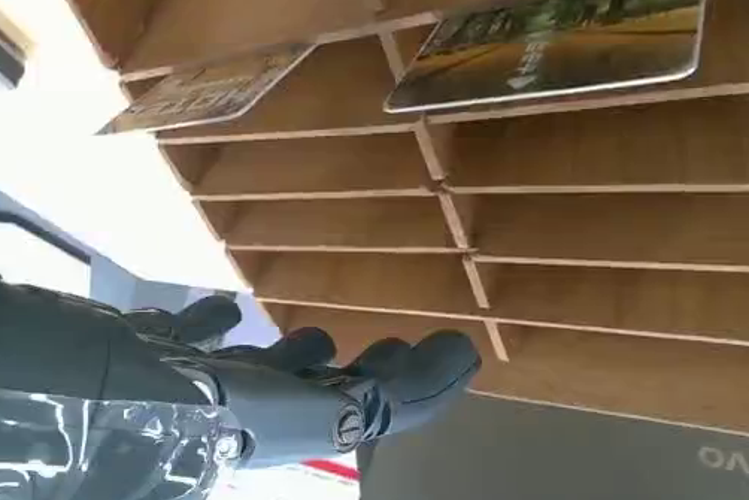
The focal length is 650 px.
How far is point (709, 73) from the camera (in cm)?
13.1
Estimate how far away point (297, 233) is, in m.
0.229
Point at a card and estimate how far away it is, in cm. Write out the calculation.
Pixel: (552, 39)
Edges: (411, 60), (703, 19)
Apparent span = √((703 - 411)² + (60 - 19)²) = 295 px
Real span ≈ 5.2 cm
Depth = focal length × real span / apparent span = 650 × 5.2 / 295 = 11.5 cm
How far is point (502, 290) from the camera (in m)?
0.203
